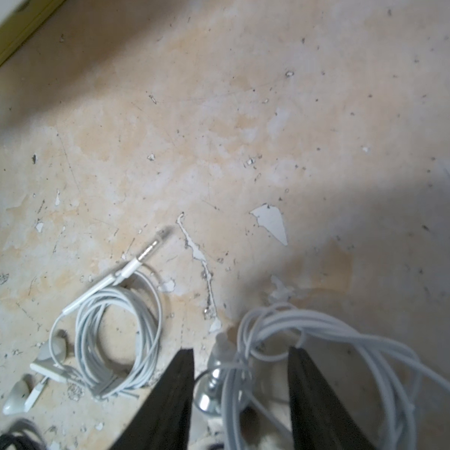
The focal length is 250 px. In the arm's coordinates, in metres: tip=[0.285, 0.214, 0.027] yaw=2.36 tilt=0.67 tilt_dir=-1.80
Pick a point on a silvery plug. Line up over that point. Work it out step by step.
Silvery plug: pixel (210, 397)
Spot straight below the gripper: (244, 351)
Error right in the image: about -0.016 m
Error up in the image: about -0.020 m
Image right, in the arm's axes = (cos(yaw), sin(yaw)) = (cos(2.36), sin(2.36)) = (-0.710, 0.704)
Image up, in the arm's axes = (-sin(yaw), cos(yaw)) = (-0.704, -0.710)
Move = error right * image right + error up * image up = -0.016 * (-0.710, 0.704) + (-0.020) * (-0.704, -0.710) = (0.025, 0.003) m
Target = tip + move = (0.285, 0.214) + (0.025, 0.003) = (0.310, 0.217) m
Length of the move = sqrt(0.025^2 + 0.003^2) = 0.025 m
Lined up already (within 0.02 m)? 0.025 >= 0.02, so no
